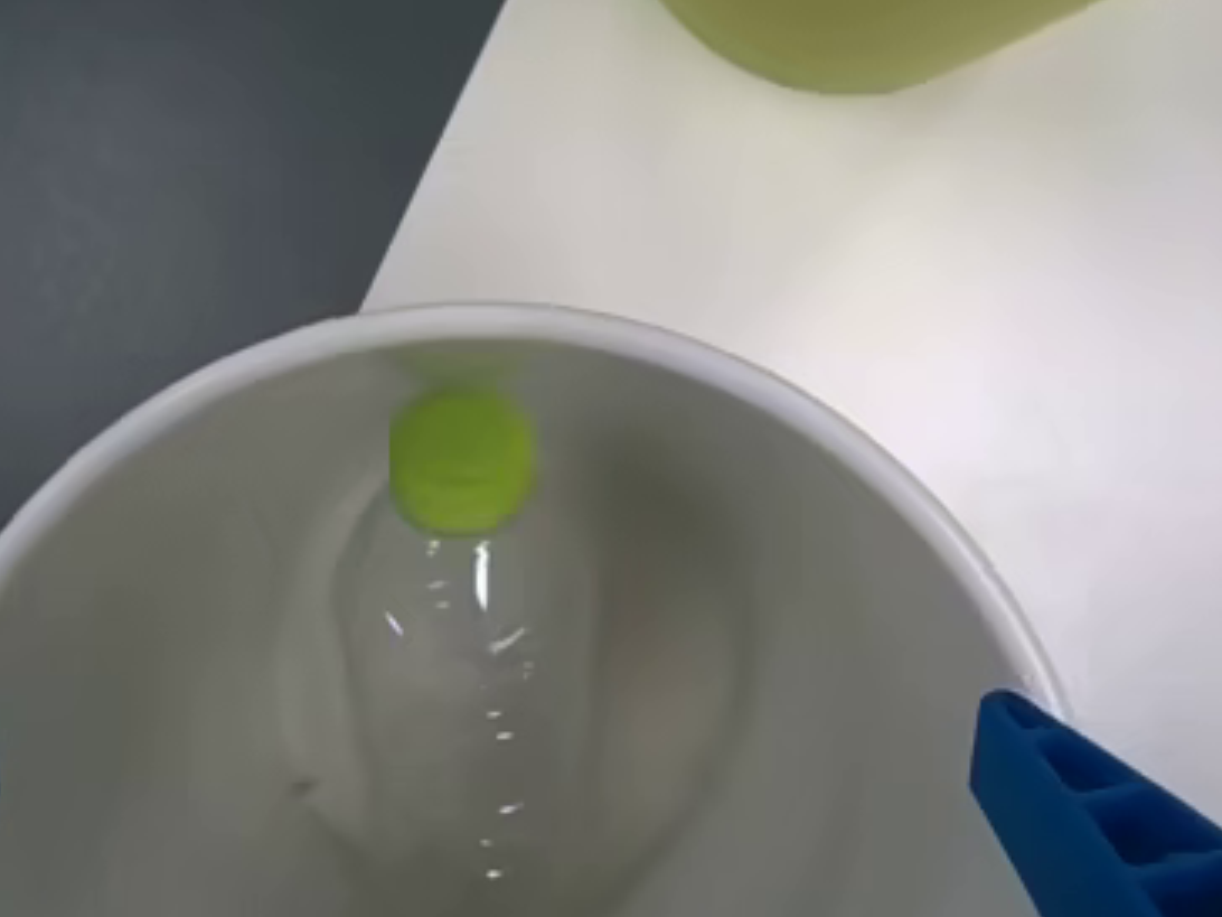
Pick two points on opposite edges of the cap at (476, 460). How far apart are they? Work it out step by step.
Actual size ~ 3.1 cm
Edge pixels: (391, 460), (535, 460)
Size in pixels = 535 - 391 = 144 px
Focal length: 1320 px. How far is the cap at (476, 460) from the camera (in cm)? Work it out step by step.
Distance = focal length * actual size / size in pixels = 1320 * 3.1 / 144 = 28.4 cm
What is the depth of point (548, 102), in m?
0.452
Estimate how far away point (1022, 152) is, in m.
0.448
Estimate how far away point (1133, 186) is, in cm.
44.7
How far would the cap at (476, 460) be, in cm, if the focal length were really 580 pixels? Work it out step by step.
Distance = focal length * actual size / size in pixels = 580 * 3.1 / 144 = 12.5 cm
